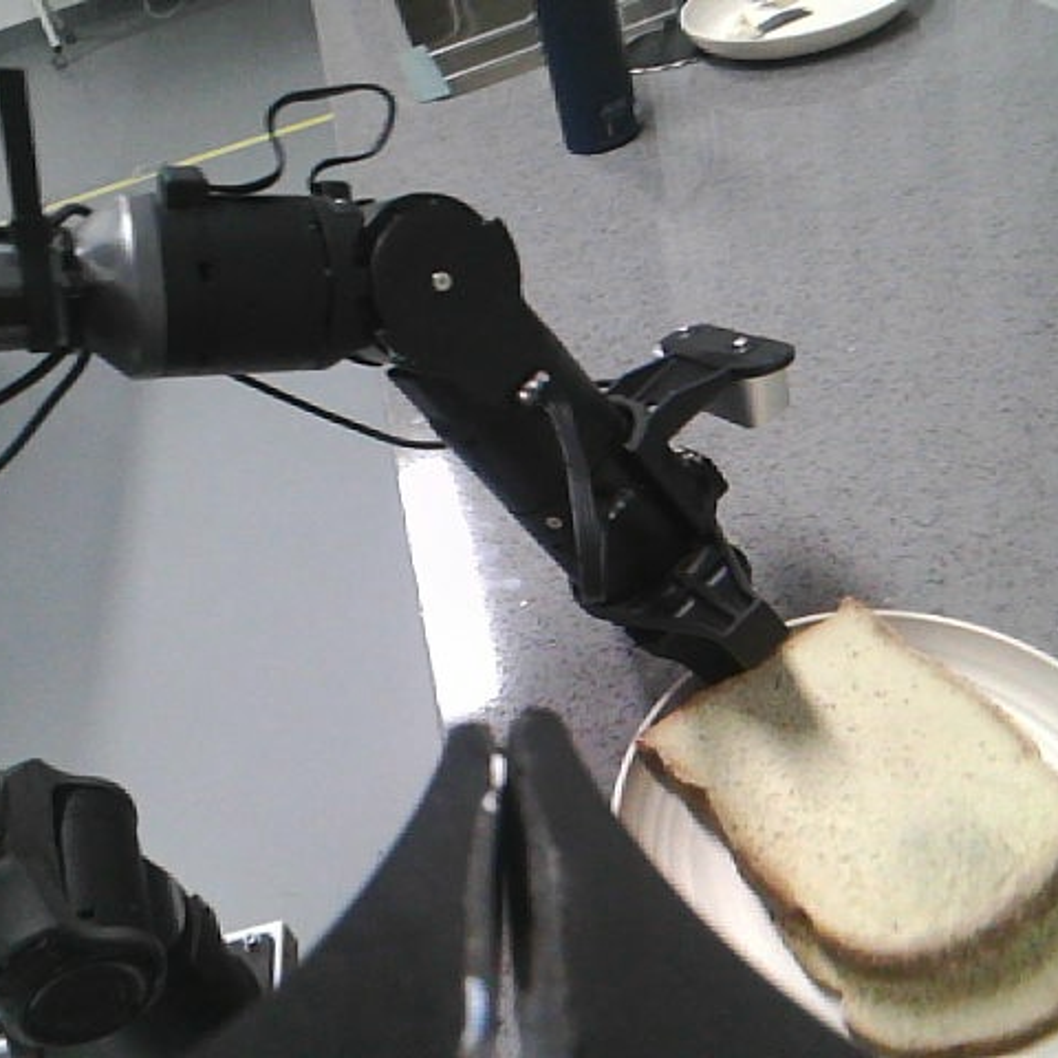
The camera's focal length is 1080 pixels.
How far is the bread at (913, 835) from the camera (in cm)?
39.6
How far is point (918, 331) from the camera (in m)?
0.644
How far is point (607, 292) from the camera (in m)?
0.773
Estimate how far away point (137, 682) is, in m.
1.862
